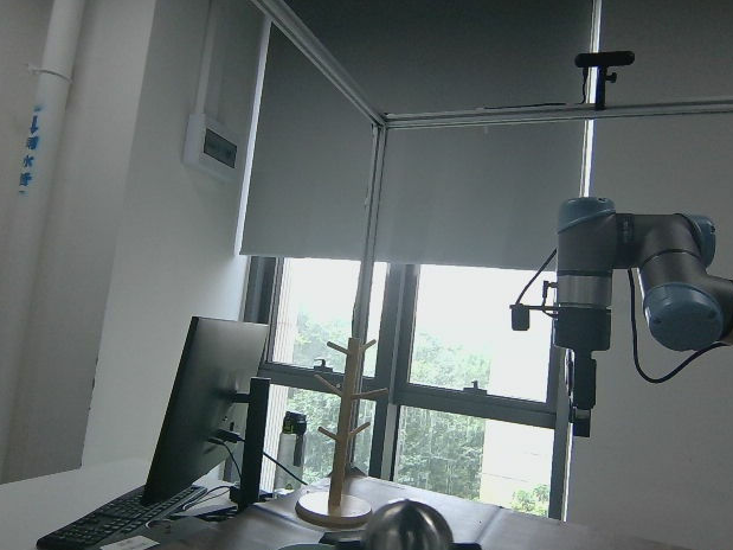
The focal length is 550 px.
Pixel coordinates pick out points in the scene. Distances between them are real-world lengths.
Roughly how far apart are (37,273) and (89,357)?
1.497 ft

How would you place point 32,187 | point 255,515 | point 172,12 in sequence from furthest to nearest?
1. point 172,12
2. point 32,187
3. point 255,515

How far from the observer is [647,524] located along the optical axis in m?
2.111

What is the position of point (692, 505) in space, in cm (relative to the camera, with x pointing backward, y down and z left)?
(-206.3, 87.2, -123.2)

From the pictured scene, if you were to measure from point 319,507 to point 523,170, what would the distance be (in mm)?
1896

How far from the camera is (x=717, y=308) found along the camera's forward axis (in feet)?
1.855

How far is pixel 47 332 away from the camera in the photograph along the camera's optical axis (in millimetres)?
2275

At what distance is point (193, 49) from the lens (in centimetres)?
259.3

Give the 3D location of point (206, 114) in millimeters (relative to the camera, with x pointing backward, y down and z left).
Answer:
(-2693, -782, 779)

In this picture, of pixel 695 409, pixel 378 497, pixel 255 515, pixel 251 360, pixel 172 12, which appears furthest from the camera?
pixel 172 12

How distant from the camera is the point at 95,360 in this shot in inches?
85.81

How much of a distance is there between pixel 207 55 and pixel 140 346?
4.627 feet

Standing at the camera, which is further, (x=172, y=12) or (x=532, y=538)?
(x=172, y=12)

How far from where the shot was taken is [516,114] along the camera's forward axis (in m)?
1.309

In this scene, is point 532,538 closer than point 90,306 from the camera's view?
Yes

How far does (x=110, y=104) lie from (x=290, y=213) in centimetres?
97.8

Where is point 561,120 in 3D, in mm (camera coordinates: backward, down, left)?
(-1286, -361, -457)

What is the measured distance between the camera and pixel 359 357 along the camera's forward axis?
115.7cm

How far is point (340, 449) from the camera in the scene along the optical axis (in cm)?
109.4

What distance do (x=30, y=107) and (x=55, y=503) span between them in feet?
6.246

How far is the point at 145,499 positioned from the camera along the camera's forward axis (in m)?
0.886

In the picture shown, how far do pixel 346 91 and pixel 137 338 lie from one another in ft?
5.278

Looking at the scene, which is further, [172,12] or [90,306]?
[172,12]
